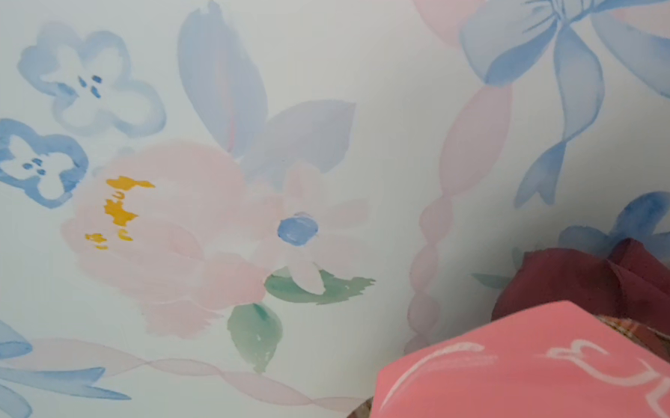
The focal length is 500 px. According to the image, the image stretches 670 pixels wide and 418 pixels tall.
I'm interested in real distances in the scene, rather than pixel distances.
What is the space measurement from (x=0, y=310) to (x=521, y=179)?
0.42 meters

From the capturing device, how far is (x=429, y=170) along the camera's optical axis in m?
0.36

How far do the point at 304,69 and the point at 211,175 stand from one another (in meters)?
0.10

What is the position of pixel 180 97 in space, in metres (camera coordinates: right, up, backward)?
(-0.090, 0.064, -0.340)

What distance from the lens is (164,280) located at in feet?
1.43

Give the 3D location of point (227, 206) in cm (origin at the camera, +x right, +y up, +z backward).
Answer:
(-7.3, 0.1, -38.7)

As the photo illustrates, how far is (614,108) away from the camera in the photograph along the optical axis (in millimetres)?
316

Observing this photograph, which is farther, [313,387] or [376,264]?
[313,387]

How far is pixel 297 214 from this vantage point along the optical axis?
388 mm

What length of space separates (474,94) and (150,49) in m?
0.19

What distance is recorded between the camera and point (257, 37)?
313 mm

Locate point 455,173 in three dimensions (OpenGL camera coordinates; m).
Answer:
(0.088, 0.024, -0.357)

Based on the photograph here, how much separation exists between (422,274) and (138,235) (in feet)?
0.70

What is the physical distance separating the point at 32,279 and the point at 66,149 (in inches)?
4.91

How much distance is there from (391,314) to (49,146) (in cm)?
27.2

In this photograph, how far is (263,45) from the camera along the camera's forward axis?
12.42 inches

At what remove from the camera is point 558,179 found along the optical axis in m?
0.35

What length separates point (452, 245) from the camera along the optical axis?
0.40m

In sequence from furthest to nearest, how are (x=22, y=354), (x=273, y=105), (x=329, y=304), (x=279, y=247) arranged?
(x=22, y=354)
(x=329, y=304)
(x=279, y=247)
(x=273, y=105)

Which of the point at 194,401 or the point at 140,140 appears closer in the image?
the point at 140,140

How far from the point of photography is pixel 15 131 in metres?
0.36

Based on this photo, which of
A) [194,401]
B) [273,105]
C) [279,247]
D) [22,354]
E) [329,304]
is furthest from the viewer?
[194,401]

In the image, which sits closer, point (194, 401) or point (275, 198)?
point (275, 198)
